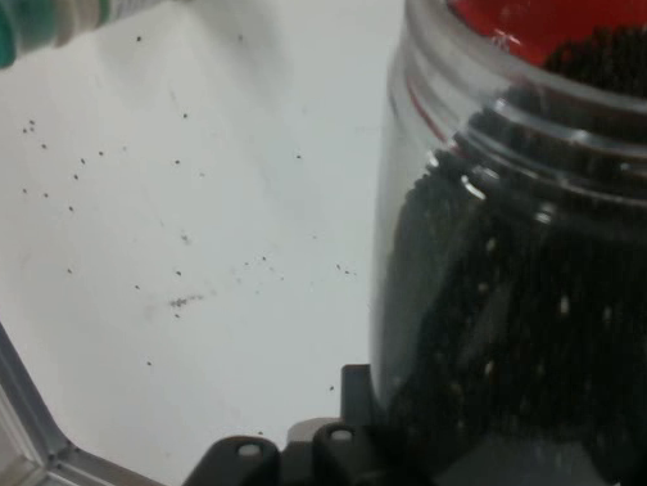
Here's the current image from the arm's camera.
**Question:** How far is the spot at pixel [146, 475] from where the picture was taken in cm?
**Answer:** 69.7 centimeters

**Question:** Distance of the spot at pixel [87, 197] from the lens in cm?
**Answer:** 51.0 centimeters

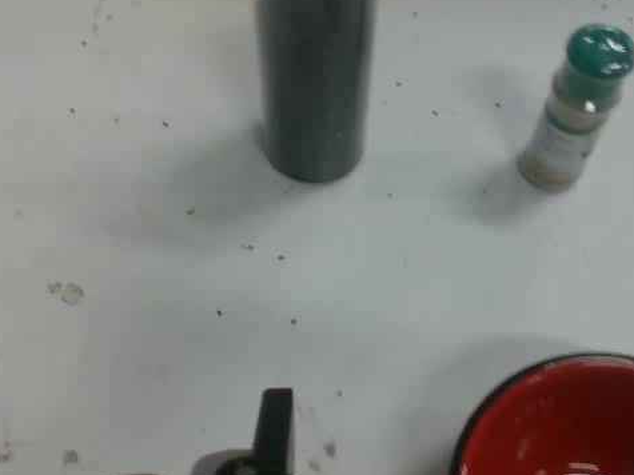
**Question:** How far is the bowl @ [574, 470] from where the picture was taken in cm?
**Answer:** 40.7 centimeters

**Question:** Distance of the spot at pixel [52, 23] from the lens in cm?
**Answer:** 56.9 centimeters

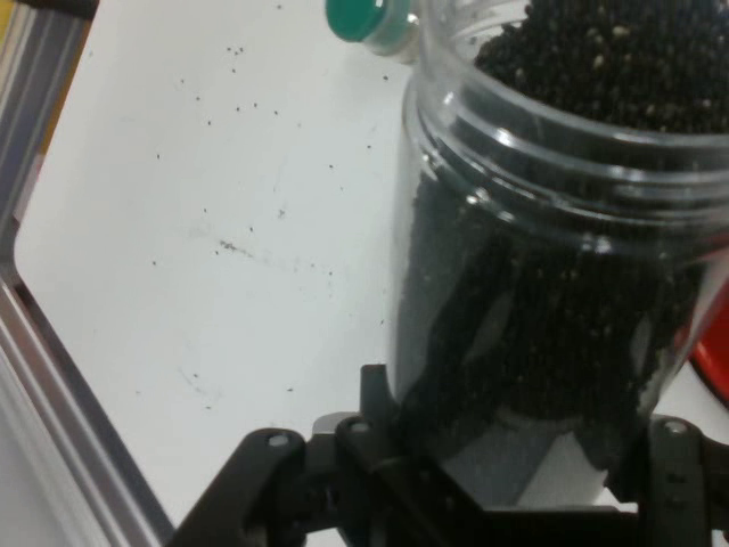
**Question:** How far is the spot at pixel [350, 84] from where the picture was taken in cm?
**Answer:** 45.0 centimeters

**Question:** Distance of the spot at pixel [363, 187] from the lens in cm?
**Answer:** 44.3 centimeters

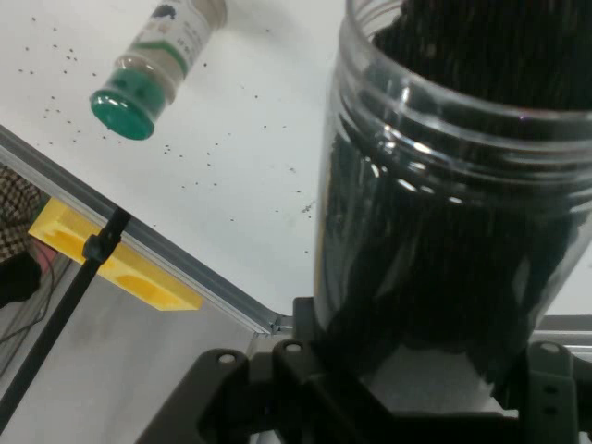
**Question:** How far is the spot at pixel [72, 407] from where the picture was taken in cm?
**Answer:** 151.3 centimeters

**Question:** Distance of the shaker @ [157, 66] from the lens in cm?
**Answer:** 31.6 centimeters

